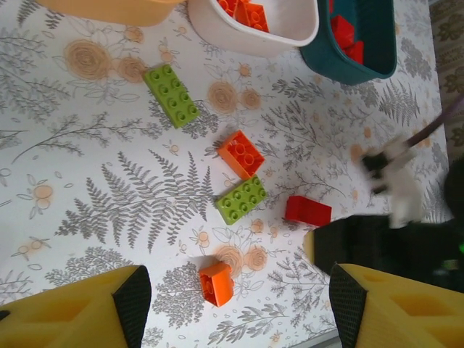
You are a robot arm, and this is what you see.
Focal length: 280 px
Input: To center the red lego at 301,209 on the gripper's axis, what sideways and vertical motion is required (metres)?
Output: right 0.082 m, then down 0.124 m
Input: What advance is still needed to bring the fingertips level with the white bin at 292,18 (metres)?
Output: 0.380 m
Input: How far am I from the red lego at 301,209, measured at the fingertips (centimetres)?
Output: 27.6 cm
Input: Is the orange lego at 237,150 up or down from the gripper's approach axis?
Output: down
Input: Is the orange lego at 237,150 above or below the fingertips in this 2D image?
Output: above
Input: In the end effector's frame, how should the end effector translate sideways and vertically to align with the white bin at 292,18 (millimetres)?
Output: right 78 mm, then up 97 mm
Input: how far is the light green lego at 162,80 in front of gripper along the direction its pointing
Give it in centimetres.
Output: 23.7 cm
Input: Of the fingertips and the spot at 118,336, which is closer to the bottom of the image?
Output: the spot at 118,336
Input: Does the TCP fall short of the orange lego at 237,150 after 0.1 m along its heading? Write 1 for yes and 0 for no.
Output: 1
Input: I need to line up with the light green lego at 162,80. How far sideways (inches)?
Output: left 3.1 in
